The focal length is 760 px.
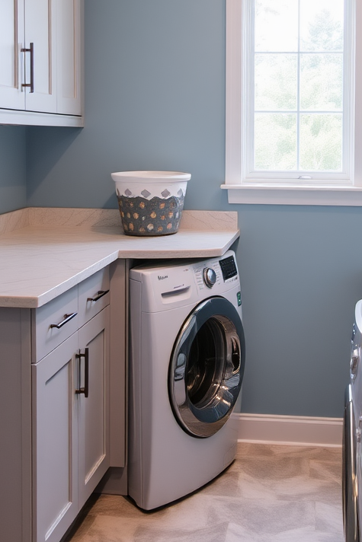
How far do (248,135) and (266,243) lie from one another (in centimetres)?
47

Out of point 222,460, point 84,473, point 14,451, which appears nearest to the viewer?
point 14,451

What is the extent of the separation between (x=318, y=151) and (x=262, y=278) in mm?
596

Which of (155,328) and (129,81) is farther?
(129,81)

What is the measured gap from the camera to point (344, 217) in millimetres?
3121

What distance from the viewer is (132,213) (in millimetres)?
2954

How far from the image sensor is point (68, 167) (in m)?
3.33

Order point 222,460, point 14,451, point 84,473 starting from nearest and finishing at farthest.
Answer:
1. point 14,451
2. point 84,473
3. point 222,460

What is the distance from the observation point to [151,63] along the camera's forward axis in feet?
10.5

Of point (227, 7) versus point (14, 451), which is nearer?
point (14, 451)

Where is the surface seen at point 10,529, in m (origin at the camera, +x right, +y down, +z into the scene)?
(-0.44, 0.68, 2.14)

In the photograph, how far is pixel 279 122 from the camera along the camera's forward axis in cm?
322

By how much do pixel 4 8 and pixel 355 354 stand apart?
1476 mm

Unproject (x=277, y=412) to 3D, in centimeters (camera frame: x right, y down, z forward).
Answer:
(42, 60, 332)

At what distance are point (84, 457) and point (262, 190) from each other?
1.28m

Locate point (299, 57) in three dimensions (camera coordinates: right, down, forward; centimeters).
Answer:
(51, -91, 315)

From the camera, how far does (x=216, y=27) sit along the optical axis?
3.12 metres

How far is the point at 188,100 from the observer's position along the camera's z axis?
3.19 meters

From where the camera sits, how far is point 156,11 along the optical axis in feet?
10.4

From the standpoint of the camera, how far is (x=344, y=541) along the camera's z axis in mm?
2495

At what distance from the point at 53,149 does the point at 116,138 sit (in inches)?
11.1

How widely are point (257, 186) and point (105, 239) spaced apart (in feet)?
2.22

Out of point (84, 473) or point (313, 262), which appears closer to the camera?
point (84, 473)
